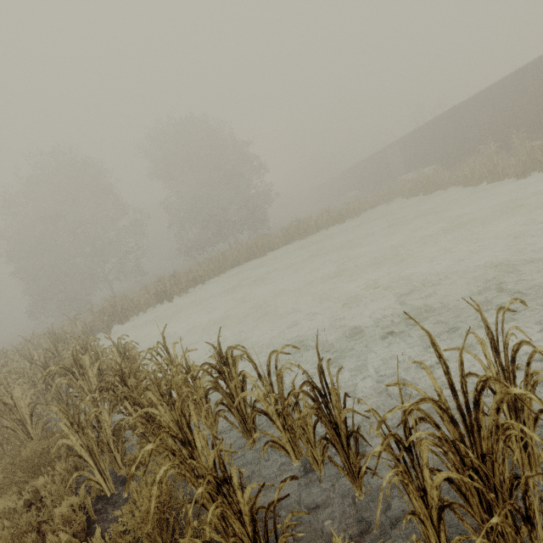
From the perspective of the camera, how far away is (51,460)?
4887mm

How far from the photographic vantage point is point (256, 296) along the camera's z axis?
43.8 feet

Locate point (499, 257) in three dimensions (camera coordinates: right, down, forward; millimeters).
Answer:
(6168, -379, 7352)

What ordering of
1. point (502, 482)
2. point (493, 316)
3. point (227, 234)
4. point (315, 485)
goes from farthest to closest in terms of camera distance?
point (227, 234), point (493, 316), point (315, 485), point (502, 482)

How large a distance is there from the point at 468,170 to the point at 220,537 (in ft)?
70.3

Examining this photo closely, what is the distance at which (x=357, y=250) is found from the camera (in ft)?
49.0

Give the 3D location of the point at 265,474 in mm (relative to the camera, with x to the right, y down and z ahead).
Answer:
(-71, 2631, 3516)

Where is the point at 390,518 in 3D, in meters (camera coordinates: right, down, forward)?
(1.13, 2.35, 2.58)

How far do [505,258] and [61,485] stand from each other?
10491 mm

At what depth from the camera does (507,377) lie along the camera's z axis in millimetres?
2328

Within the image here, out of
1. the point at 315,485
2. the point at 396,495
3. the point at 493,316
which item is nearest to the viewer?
the point at 396,495

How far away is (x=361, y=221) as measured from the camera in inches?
920

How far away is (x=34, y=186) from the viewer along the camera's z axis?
27.9 meters

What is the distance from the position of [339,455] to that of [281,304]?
792 centimetres

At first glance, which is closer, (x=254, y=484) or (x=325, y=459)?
(x=254, y=484)

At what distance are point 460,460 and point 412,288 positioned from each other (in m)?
6.33

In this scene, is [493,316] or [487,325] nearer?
[487,325]

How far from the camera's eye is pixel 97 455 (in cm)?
399

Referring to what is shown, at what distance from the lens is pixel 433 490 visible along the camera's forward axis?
6.02 feet

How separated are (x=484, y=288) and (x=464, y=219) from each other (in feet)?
27.2

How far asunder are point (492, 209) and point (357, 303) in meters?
9.49

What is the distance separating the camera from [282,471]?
348cm

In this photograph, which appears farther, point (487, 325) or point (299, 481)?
point (299, 481)
